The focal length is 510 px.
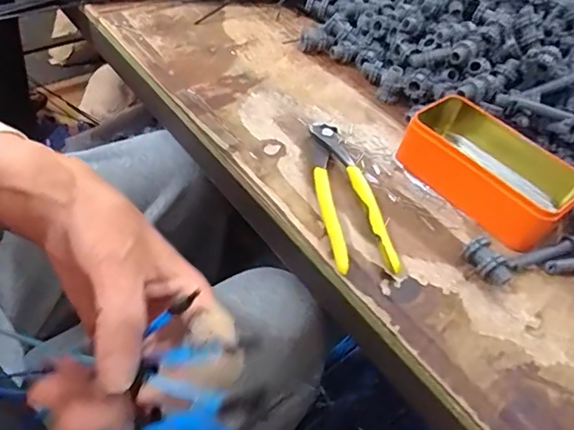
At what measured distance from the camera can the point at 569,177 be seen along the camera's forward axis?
1.474ft

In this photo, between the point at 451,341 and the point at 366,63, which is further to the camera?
the point at 366,63

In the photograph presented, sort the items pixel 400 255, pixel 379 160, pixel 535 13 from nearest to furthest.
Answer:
pixel 400 255 < pixel 379 160 < pixel 535 13

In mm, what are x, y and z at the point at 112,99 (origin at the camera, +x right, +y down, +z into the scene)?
(-518, -343, 1468)

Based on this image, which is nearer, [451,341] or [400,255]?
[451,341]

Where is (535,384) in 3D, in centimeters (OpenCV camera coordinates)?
(16.6, 11.3, 36.0)

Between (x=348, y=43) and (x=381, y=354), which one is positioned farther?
(x=348, y=43)

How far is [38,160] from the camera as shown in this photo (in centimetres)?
30.5

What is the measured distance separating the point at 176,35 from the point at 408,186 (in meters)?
0.319

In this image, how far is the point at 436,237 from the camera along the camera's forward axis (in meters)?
0.438

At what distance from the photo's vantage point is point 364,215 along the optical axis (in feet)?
1.411

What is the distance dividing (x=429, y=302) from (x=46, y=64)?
1592mm

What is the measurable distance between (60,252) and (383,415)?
0.812 meters

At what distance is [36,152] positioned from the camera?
0.310 metres

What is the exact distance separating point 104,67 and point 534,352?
141.4 cm

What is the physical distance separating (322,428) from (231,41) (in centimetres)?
72.9

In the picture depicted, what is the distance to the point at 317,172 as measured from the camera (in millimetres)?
449

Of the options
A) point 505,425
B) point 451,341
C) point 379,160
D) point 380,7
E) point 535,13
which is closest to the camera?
point 505,425

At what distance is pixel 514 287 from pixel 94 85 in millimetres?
1387

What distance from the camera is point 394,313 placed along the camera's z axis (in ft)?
1.239

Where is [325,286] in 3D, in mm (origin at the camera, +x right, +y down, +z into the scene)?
(30, 57, 411)

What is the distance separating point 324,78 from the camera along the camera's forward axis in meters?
0.563

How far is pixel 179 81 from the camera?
0.512 m
